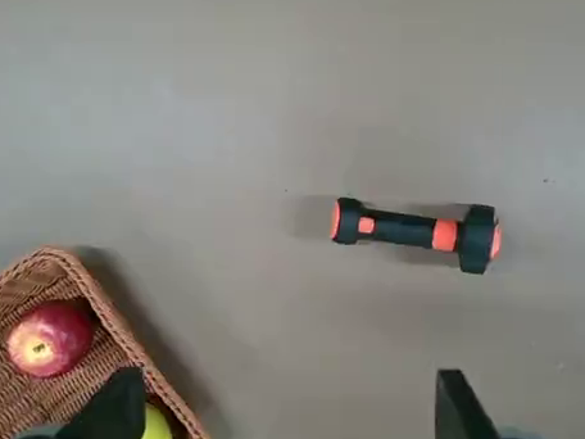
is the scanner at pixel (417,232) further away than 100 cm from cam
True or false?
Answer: False
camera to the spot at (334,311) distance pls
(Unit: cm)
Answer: 57.7
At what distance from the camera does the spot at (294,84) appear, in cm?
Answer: 55.9
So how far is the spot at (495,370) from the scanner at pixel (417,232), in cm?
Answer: 21.0
